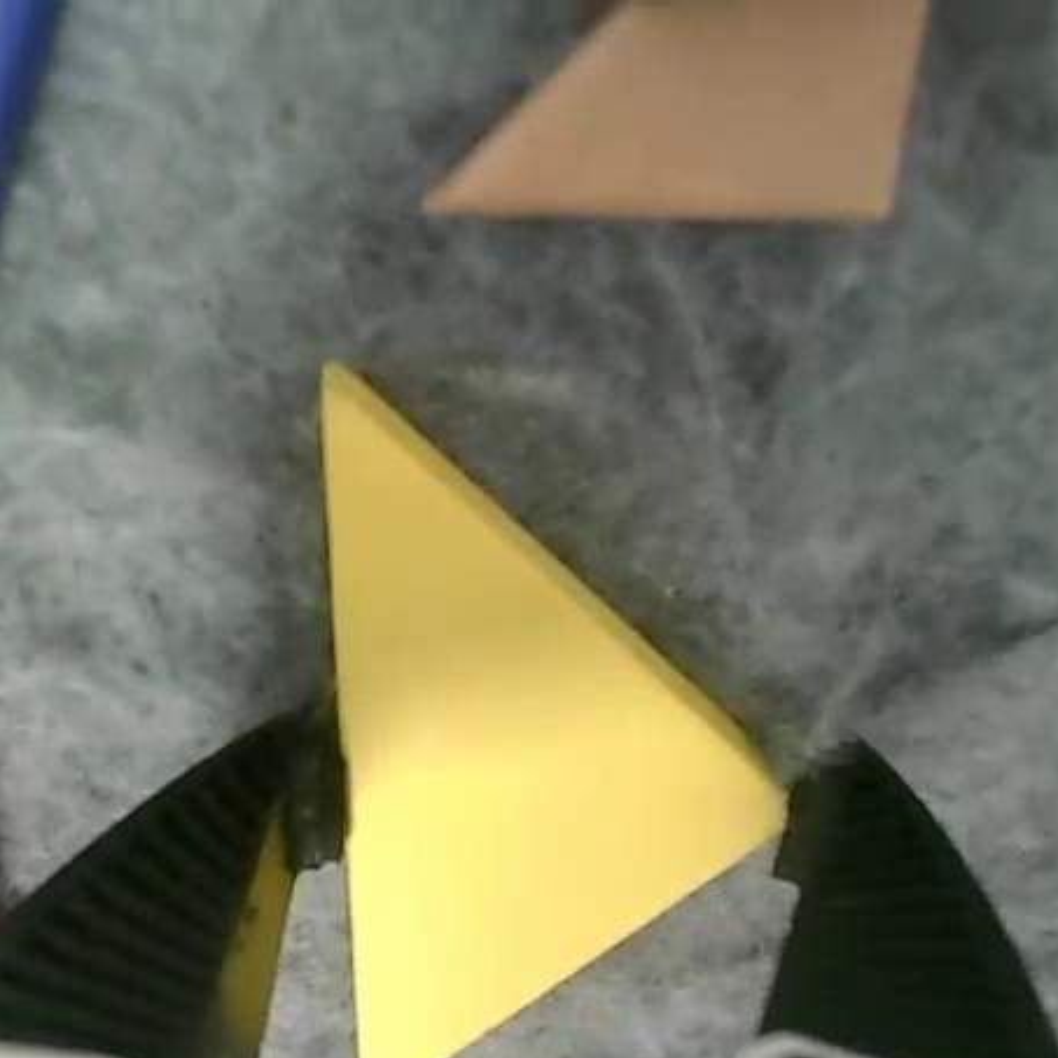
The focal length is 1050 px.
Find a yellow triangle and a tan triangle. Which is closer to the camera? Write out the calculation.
Yellow triangle: pixel (552, 788), depth ≈ 11.2 cm
Tan triangle: pixel (697, 106), depth ≈ 7.6 cm
Depths: 7.6 < 11.2
Closer: tan triangle
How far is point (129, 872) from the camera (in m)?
0.092
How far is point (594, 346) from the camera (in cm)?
9.5
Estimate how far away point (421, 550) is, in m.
0.100
